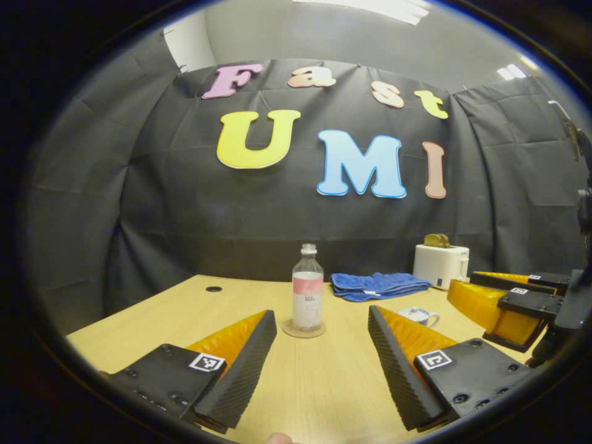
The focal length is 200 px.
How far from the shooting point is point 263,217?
0.736 meters

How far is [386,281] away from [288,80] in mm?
1188

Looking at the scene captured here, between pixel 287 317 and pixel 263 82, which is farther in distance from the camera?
pixel 263 82

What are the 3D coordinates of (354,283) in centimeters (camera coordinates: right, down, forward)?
(19.5, 23.8, 61.8)

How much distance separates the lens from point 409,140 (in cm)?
75.9

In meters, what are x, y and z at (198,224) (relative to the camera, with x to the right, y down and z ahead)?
(-0.398, 0.008, 0.731)

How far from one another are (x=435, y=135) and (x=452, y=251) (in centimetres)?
72.6

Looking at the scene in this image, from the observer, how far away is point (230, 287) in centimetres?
65.1

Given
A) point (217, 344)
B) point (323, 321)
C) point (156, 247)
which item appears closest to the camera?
point (217, 344)

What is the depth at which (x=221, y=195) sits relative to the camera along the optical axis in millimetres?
741

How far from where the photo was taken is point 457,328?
257 mm

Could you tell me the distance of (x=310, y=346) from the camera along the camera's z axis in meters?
0.298

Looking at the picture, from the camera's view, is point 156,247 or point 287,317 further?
point 156,247

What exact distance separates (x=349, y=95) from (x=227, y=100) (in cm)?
62.5

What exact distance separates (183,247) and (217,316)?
1.444 ft

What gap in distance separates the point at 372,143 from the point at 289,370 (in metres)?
0.911

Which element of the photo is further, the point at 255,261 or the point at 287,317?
the point at 255,261

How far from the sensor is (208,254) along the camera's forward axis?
2.382ft

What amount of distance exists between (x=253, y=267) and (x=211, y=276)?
196mm

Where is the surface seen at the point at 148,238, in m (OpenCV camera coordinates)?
(-0.686, 0.083, 0.719)

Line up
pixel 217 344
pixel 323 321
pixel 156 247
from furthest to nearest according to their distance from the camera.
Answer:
pixel 156 247
pixel 323 321
pixel 217 344

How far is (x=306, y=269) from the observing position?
0.360 meters

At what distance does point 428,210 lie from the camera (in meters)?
0.741
